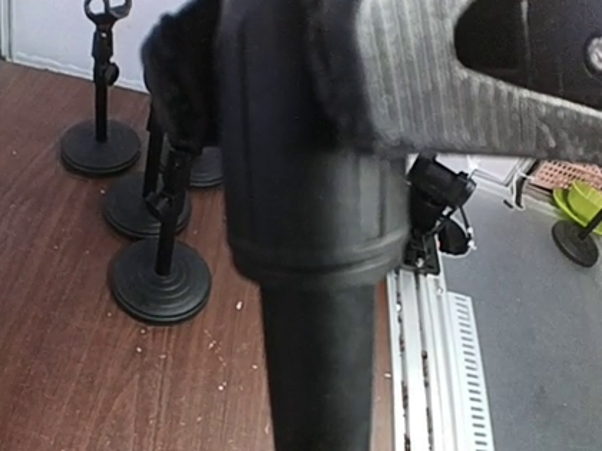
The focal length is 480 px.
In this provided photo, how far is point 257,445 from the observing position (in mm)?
422

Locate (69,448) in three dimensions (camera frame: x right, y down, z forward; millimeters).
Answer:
(-208, 195, 364)

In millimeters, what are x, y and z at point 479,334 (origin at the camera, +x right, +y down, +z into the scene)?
(237, 144, 601)

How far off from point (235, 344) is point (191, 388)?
0.072 meters

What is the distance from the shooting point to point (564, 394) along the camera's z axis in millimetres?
568

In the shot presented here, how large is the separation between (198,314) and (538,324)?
48.8cm

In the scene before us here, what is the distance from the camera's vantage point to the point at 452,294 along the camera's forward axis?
2.096 feet

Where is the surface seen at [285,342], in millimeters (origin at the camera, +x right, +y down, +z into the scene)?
(-2, 16, 65)

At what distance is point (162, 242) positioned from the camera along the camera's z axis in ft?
1.535

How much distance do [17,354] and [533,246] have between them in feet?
2.589

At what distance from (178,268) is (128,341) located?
0.100 metres

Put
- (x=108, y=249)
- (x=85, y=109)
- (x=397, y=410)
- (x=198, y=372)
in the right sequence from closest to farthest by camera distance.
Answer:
(x=198, y=372), (x=397, y=410), (x=108, y=249), (x=85, y=109)

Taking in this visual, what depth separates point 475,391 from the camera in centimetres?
53.4

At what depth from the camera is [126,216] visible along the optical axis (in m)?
0.548

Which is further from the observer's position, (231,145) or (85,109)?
(85,109)

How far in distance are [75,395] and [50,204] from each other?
25.6cm

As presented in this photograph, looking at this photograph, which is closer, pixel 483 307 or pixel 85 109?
pixel 483 307

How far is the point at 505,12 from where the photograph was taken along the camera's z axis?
7.2cm

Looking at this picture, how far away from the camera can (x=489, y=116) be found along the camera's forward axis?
0.058 metres

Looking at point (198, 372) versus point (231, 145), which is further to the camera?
point (198, 372)

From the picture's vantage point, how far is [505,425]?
509mm

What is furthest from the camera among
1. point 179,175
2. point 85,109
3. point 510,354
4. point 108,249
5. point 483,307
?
point 85,109

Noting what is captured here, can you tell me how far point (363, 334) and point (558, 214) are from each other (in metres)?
0.981
